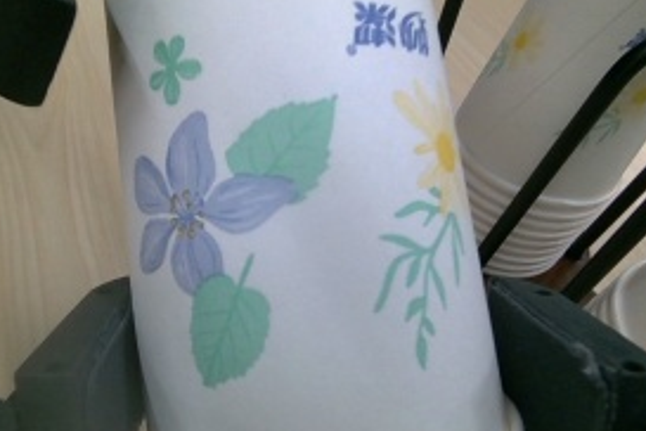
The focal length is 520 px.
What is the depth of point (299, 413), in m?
0.069
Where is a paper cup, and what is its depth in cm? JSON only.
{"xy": [334, 429], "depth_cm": 6.8}
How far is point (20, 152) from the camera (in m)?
0.257
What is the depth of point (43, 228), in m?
0.230
